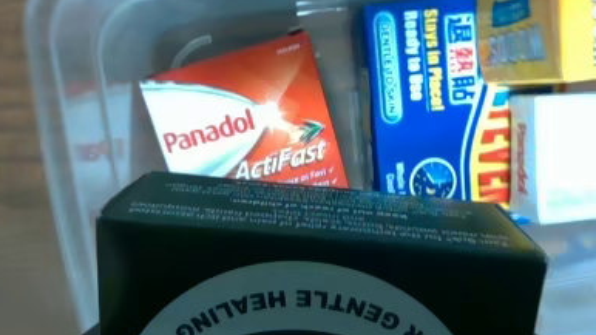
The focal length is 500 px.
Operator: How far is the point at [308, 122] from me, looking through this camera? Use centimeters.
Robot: roughly 20.8cm
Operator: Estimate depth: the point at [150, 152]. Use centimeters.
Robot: roughly 23.6cm
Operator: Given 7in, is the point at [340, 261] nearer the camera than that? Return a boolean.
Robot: true
